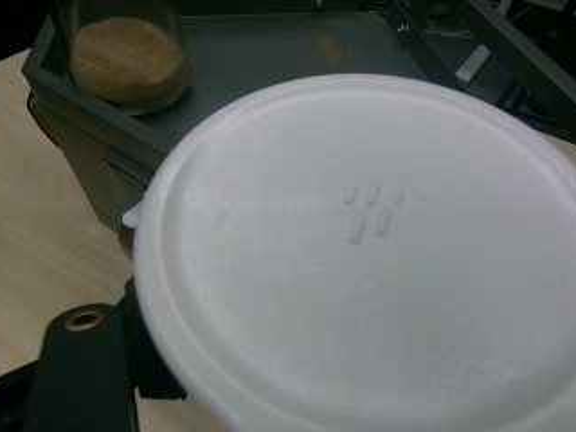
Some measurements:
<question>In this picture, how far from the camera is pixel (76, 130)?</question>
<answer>Roughly 22.2 cm.</answer>
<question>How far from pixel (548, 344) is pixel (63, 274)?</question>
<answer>Roughly 29.3 cm.</answer>
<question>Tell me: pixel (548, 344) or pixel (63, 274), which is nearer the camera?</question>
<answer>Pixel (548, 344).</answer>
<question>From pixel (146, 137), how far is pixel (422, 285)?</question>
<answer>Roughly 15.7 cm.</answer>
